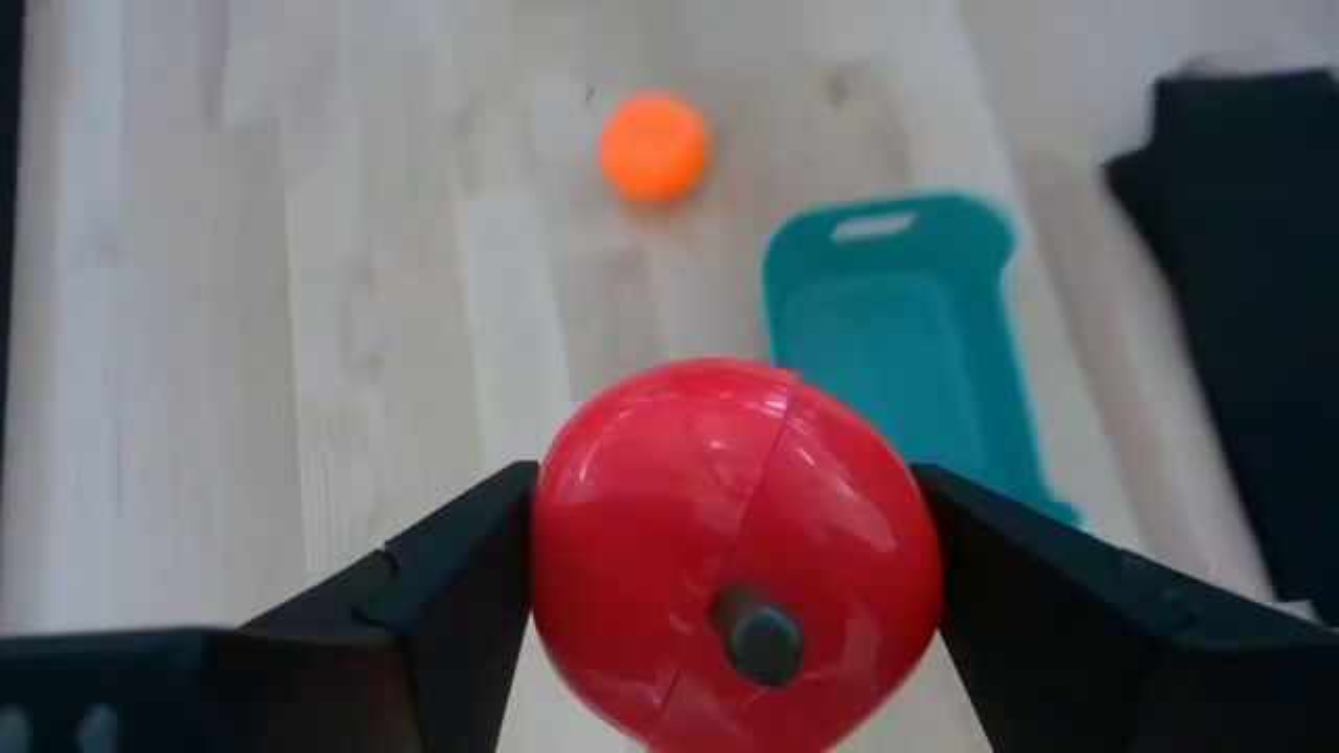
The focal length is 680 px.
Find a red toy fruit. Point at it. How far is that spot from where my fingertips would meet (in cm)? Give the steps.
Where the fingertips would meet: pixel (737, 502), depth ~ 11.0 cm
Red toy fruit: pixel (737, 551), depth ~ 7.9 cm
Ahead = object depth - fingertip depth = 7.9 - 11.0 = -3.1 cm
Right of the fingertips ~ -0.3 cm
Down from the fingertips ~ 0.0 cm
Total distance = sqrt(ahead**2 + right**2 + down**2) = sqrt((-3.1)**2 + (-0.3)**2 + 0.0**2) = 3.1 cm
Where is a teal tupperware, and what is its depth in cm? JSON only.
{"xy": [881, 268], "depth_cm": 31.2}
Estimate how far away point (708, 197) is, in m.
0.333
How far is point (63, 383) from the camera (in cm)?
34.2
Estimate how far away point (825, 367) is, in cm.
30.9
